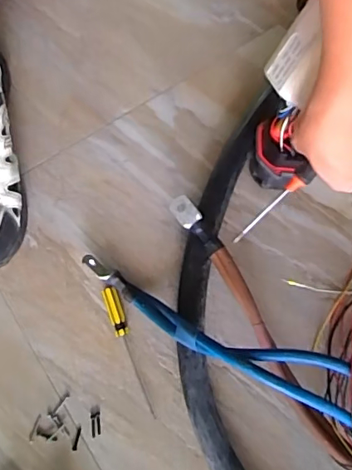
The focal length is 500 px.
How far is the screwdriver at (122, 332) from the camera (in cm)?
52.5
